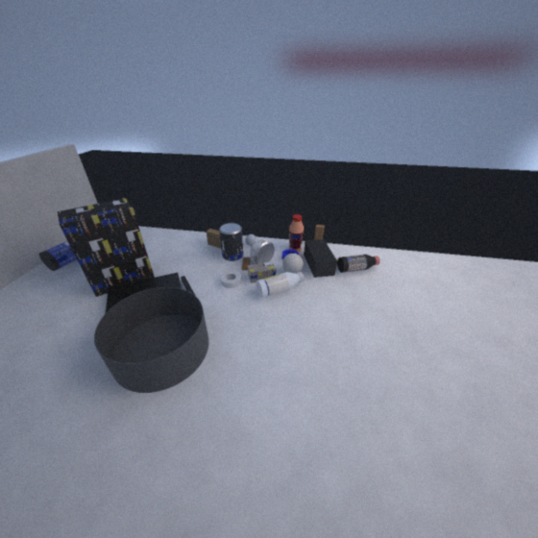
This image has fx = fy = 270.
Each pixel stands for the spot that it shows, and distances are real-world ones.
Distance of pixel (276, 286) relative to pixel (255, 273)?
about 0.088 meters

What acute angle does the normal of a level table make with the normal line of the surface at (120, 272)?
about 90 degrees

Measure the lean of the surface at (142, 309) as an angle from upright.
about 0 degrees

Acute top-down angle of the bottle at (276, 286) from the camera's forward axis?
about 65 degrees

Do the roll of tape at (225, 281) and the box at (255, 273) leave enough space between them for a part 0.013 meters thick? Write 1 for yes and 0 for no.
1

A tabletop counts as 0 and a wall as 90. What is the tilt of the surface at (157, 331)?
about 0 degrees

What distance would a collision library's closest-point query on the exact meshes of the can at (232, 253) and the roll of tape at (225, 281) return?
about 0.077 meters

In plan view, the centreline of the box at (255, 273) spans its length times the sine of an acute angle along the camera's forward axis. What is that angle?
about 15 degrees

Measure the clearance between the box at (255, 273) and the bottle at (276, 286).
about 0.024 meters

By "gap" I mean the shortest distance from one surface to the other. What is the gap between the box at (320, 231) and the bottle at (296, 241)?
about 0.053 meters

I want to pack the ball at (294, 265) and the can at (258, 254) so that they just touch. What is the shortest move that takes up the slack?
about 0.053 meters

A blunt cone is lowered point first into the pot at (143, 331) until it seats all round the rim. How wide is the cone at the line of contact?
about 0.210 meters

